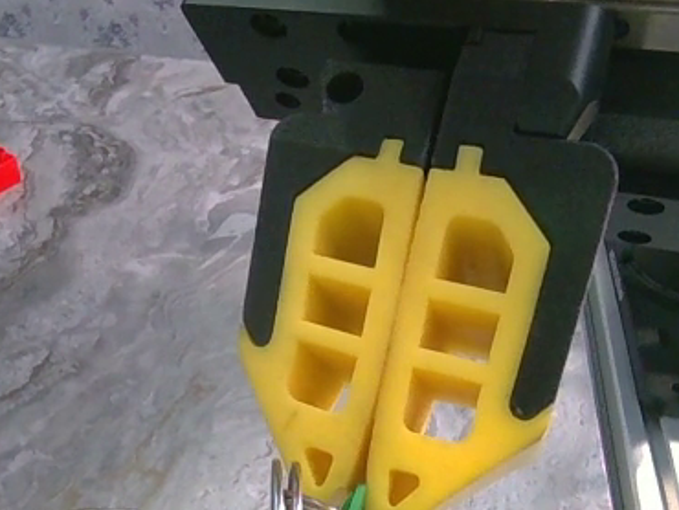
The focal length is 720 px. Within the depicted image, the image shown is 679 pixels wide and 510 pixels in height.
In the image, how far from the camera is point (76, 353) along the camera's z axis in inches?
13.83

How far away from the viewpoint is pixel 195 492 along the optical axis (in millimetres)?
296

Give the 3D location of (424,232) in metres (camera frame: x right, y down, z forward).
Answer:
(0.013, -0.003, 0.111)

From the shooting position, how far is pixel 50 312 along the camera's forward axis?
372mm

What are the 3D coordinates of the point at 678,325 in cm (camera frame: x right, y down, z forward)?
(17.5, 3.7, 39.0)

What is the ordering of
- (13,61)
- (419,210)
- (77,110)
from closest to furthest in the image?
(419,210)
(77,110)
(13,61)

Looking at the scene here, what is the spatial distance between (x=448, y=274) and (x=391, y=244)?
0.034 ft

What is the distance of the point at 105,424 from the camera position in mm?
319

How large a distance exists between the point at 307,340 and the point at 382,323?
0.041 ft

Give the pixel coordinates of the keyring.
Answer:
(287, 507)

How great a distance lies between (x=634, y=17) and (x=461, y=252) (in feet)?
0.140

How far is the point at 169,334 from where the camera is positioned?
36.7 cm

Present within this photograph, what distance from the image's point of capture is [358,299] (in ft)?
0.385

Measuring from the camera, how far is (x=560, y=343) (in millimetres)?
105

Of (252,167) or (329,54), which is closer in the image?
(329,54)

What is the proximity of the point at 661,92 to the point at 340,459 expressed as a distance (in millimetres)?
80

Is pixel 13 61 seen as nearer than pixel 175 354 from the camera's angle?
No

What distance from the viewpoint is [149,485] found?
29.6 centimetres
